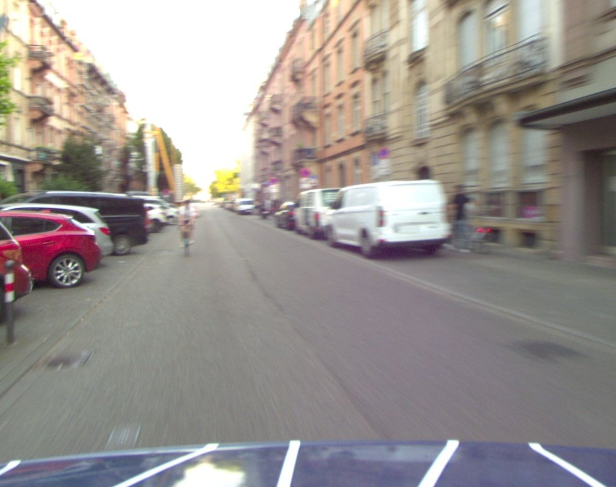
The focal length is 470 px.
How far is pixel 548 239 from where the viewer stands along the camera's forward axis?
36.0 ft

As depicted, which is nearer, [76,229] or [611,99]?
[611,99]

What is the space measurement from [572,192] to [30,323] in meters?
10.5

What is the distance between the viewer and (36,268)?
831 centimetres

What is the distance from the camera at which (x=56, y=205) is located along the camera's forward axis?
12.6 metres

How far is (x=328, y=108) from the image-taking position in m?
29.7

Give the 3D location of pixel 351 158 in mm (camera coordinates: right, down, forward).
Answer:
(2376, -4720, 25397)

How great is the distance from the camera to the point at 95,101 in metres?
48.2

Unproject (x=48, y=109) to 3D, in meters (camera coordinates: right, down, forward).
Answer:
(-20.32, -10.51, 35.22)

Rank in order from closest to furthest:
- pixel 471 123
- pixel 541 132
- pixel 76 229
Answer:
pixel 76 229
pixel 541 132
pixel 471 123

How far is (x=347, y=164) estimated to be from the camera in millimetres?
26396

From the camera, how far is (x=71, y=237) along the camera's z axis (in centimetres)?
886

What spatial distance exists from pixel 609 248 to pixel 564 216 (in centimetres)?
107

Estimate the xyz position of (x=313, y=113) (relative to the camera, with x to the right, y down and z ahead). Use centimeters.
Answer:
(35, -907, 3182)

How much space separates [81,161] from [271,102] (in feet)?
71.8

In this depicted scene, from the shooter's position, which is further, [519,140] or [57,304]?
[519,140]

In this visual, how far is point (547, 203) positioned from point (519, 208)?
1.09m

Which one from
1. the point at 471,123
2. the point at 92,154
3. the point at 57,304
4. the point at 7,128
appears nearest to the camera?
the point at 57,304

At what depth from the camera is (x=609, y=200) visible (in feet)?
33.0

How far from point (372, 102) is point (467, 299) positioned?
16.4m

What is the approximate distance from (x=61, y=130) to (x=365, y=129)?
29659mm

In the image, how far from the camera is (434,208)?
11463mm
